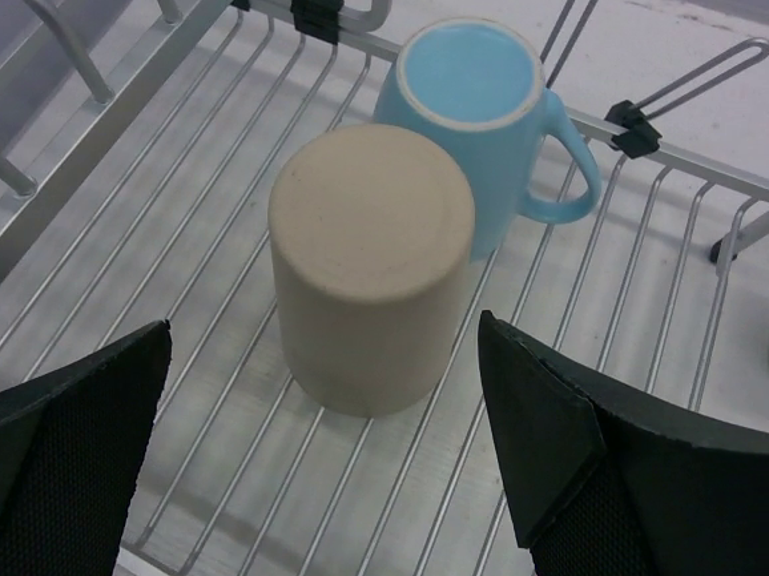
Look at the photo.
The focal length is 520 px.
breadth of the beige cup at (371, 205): 5.7 centimeters
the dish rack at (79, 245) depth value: 33.4 centimeters
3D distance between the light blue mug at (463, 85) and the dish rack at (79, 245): 26.4 centimeters
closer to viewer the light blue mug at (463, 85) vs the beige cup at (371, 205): the beige cup
